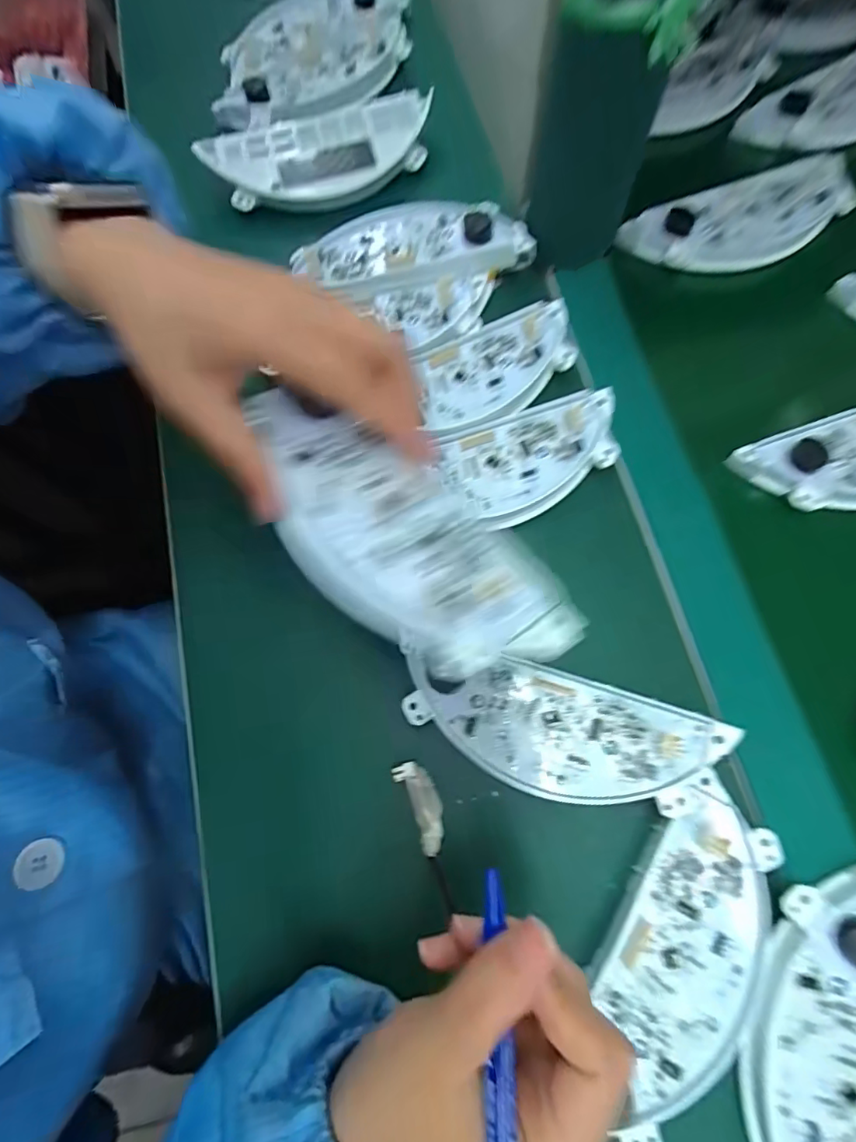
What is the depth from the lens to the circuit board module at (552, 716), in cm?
27.8
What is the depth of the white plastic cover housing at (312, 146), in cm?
40.9
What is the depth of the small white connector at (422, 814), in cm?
28.0
